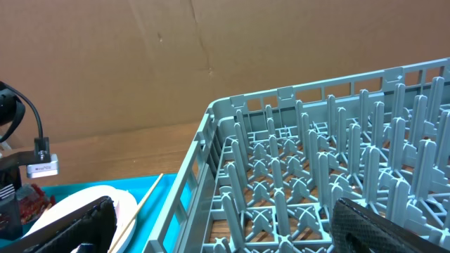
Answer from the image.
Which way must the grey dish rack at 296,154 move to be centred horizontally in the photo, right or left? left
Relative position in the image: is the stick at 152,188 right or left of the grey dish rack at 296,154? left
